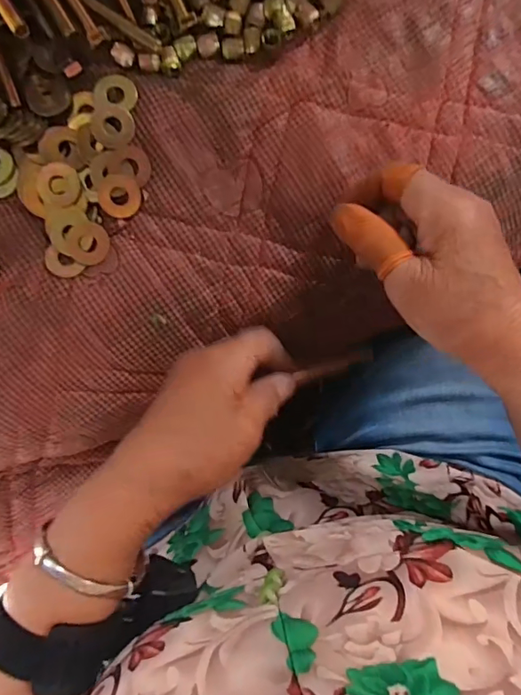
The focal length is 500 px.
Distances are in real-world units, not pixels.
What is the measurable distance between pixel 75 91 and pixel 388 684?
337mm

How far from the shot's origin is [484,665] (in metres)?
0.19

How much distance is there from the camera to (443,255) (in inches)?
9.09

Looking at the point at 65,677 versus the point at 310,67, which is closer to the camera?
the point at 65,677

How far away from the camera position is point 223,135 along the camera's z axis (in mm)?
292

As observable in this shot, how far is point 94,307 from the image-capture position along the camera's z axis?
0.29 meters

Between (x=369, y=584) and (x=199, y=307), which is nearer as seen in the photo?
(x=369, y=584)

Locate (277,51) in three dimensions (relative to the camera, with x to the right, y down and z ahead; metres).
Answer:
(0.010, -0.177, 0.297)

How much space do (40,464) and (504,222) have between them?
0.36 m

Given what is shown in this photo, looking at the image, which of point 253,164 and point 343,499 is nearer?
point 253,164

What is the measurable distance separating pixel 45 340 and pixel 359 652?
0.23m

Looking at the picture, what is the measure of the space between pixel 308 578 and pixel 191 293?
0.555 ft

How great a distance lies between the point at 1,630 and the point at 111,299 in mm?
175

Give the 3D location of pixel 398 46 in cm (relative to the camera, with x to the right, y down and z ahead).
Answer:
(8.3, -18.0, 29.6)

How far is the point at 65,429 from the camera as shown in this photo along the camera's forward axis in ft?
1.04

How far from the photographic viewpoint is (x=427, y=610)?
213 mm

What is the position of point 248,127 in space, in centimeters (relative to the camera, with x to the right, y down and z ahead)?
(-0.7, -13.0, 29.3)

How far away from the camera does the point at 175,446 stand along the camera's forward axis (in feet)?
0.81

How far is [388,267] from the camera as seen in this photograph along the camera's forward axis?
24.5 centimetres

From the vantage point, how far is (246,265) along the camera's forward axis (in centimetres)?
30.5

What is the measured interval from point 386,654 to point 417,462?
0.19 meters
